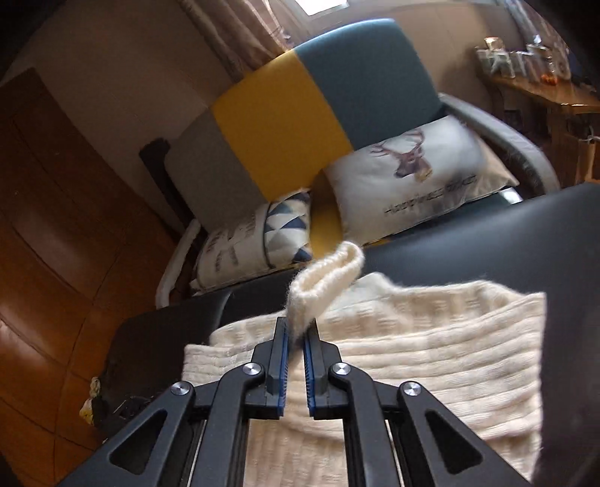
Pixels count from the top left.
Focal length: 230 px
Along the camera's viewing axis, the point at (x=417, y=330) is 0.215 meters out.
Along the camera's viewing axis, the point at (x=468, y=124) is 0.425 meters out.
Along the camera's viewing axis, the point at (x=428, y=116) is 0.535 meters out.
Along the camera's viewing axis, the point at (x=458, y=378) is 0.158 meters out.
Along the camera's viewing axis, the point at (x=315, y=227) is 0.696 meters out.
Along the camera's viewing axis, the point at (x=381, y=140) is 0.633 meters out.
